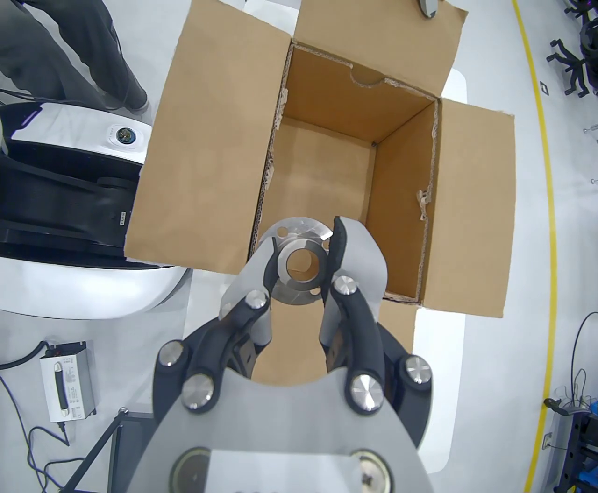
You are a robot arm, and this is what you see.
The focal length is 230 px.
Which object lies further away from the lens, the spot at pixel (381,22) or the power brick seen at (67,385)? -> The power brick seen at (67,385)
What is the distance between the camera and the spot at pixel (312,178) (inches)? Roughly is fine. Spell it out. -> Seventeen inches
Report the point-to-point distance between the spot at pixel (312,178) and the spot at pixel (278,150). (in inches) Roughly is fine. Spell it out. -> Three inches
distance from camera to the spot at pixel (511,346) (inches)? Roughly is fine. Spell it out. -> Fifty-three inches
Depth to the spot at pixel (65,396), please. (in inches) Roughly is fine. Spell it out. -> Twenty-nine inches
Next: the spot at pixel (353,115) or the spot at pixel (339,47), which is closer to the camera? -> The spot at pixel (339,47)
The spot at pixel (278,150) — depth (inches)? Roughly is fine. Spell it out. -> Seventeen inches
